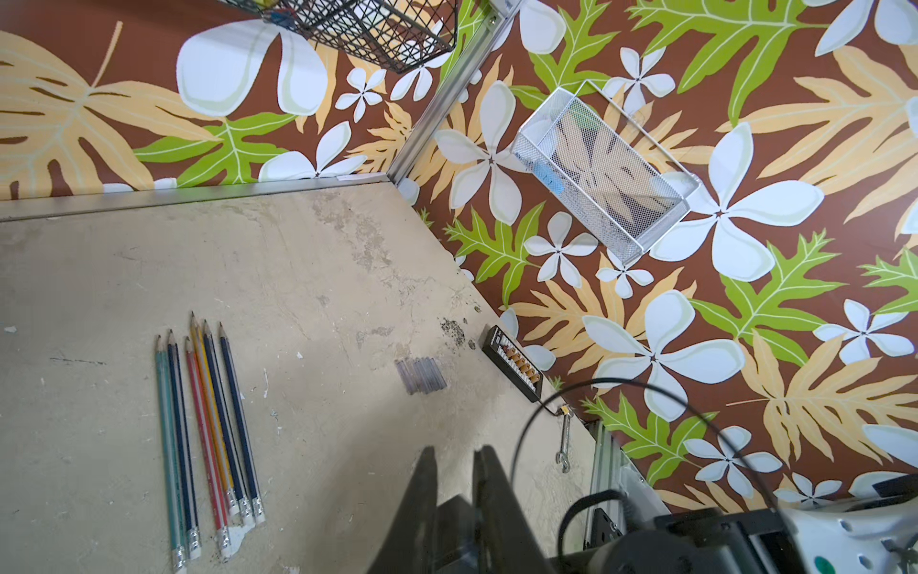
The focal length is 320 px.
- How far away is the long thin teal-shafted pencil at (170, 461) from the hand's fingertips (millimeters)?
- 300 millimeters.
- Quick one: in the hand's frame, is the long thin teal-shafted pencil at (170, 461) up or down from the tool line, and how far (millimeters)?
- Down: 151 millimeters.
